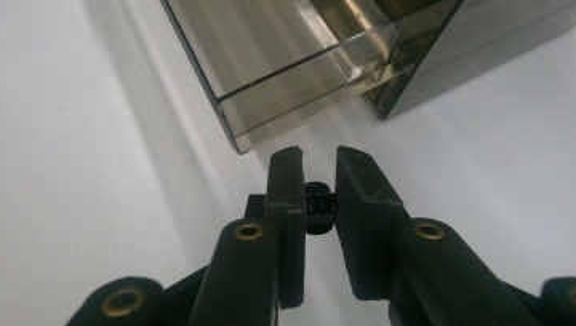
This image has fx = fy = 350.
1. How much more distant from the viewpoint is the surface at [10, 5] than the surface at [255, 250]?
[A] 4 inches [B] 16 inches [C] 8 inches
A
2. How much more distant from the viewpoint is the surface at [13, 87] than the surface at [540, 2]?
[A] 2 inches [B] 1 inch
B
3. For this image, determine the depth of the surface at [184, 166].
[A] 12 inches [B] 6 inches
B
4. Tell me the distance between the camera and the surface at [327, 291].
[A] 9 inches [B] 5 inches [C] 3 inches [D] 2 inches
B
